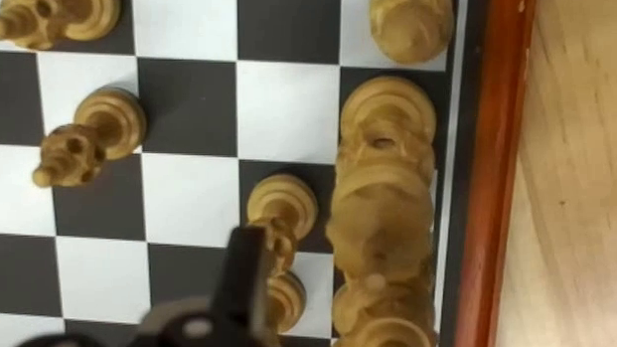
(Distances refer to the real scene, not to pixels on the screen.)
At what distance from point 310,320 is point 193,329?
202 millimetres

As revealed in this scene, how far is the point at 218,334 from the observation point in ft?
0.370

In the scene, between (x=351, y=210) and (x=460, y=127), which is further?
(x=460, y=127)

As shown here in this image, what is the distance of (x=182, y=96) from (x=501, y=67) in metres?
0.123

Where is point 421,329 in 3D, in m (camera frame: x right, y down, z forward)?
(0.031, 0.042, 0.196)

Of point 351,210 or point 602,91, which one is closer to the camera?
point 351,210

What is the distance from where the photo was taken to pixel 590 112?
0.949ft

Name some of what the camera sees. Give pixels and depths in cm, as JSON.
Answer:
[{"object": "board", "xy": [513, 23], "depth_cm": 26.6}]

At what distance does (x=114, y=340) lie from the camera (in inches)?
12.81

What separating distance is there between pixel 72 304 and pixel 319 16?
166 millimetres

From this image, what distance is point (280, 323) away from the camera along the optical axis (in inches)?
11.44

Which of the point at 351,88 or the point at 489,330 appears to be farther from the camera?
the point at 489,330

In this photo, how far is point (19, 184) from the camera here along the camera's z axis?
307mm

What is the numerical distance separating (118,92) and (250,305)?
181mm

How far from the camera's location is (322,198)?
11.50 inches

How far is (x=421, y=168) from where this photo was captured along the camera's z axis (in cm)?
21.7

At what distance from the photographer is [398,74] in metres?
0.273

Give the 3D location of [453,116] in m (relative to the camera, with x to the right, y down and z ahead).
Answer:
(0.055, -0.022, 0.276)
